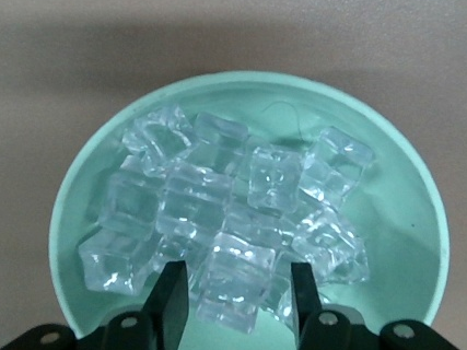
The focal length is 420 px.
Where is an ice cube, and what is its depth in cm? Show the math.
Location: (336, 161)
Endpoints: (310, 151), (357, 183)
Span in pixels = sqrt((357 - 310)**2 + (183 - 151)**2) = 57 px
Physical span ~ 2.3 cm
Depth = focal length * physical span / span in pixels = 420 * 2.3 / 57 = 16.9 cm
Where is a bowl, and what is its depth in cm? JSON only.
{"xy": [395, 209], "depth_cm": 16.5}
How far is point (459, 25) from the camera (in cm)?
17.5
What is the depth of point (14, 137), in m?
0.186
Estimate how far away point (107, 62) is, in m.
0.178
